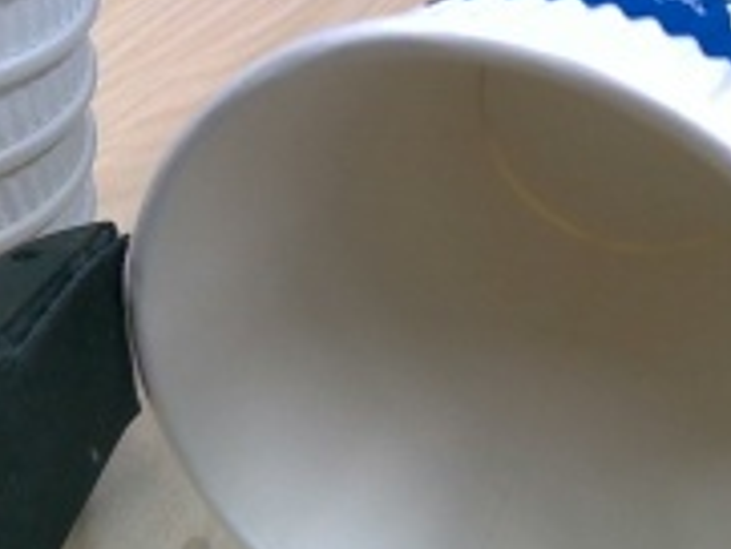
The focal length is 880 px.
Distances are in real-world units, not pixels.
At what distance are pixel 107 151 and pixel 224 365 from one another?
0.229 metres

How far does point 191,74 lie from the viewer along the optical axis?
36.9 centimetres

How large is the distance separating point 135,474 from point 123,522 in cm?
1.4

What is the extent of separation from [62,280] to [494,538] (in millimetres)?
60

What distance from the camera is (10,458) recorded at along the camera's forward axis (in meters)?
0.073

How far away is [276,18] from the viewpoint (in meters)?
0.429

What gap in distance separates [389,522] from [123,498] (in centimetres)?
12.2

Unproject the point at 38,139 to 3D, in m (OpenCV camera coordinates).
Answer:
(-0.050, -0.021, 0.135)

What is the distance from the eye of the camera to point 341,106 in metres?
0.097

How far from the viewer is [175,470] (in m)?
0.223

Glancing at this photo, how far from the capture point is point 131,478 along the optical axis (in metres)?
0.220

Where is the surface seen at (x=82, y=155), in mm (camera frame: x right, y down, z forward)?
(-50, -21, 155)

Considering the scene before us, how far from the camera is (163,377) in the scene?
0.295ft

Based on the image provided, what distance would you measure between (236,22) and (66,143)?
11.32 inches

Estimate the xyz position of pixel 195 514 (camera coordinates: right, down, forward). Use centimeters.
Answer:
(-4.0, 5.7, 21.6)

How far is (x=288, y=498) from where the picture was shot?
0.362 ft

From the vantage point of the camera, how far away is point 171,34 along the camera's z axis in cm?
39.1
